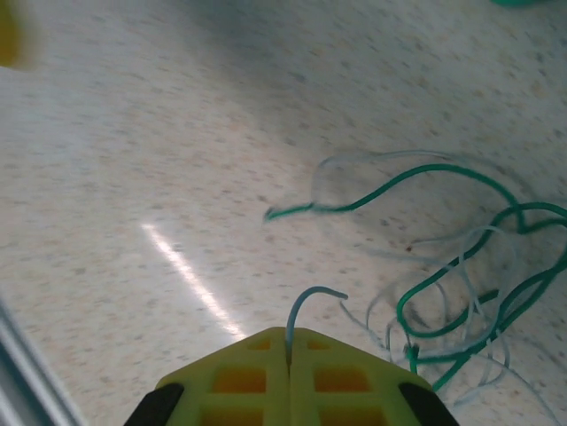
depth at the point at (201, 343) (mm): 210
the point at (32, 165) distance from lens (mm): 248
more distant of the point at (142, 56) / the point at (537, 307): point at (142, 56)
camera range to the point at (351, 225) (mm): 192
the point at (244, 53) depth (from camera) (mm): 213
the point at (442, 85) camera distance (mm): 185
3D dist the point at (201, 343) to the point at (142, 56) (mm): 191
